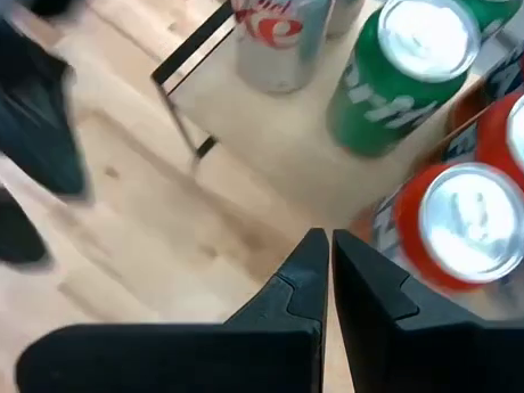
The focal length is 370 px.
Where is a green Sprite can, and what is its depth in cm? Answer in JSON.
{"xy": [419, 40], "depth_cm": 18.9}
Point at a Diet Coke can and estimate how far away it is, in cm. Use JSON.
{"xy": [283, 10], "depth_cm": 20.5}
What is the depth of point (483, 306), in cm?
24.3
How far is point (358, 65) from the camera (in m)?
0.209
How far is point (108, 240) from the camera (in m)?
0.400
